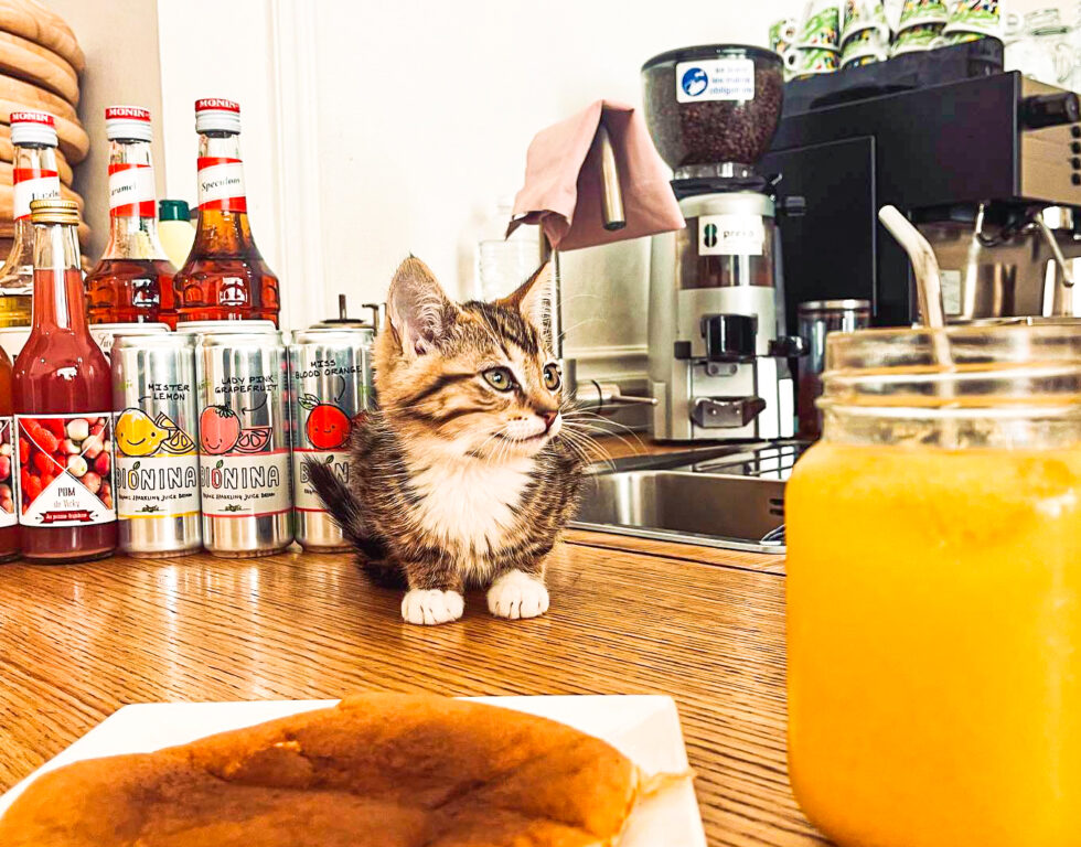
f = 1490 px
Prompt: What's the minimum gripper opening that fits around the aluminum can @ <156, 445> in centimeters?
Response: 4.8

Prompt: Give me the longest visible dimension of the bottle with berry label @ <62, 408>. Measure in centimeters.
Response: 21.3

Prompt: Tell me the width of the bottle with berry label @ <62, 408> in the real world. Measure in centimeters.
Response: 5.7

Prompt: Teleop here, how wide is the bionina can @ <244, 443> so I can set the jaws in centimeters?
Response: 5.3

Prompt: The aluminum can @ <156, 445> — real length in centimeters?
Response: 13.2

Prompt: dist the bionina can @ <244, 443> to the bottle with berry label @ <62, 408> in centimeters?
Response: 10.8

